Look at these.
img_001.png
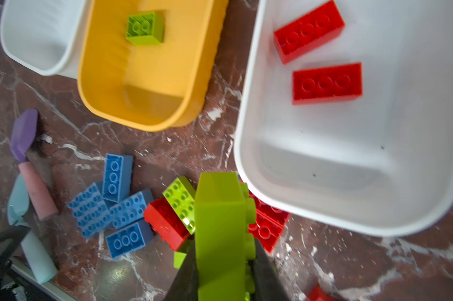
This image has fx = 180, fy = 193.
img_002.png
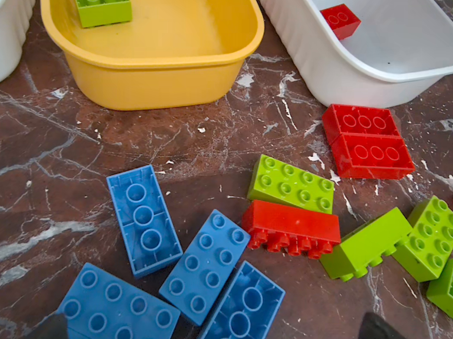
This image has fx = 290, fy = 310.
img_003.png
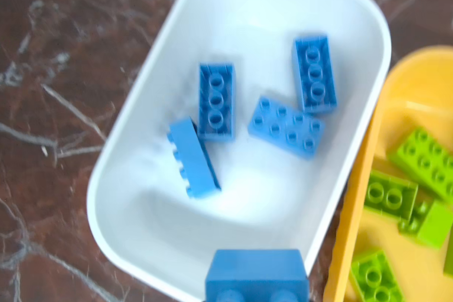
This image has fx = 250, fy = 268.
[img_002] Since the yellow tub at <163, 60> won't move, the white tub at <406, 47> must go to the left in the image to meet it.
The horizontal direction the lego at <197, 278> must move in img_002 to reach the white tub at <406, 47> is right.
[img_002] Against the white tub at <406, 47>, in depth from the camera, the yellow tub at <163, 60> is closer.
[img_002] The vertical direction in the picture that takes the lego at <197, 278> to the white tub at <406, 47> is up.
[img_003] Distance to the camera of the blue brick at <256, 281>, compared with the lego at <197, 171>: closer.
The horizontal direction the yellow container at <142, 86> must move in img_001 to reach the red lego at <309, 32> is right.
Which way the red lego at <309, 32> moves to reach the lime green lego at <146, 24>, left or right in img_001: left.
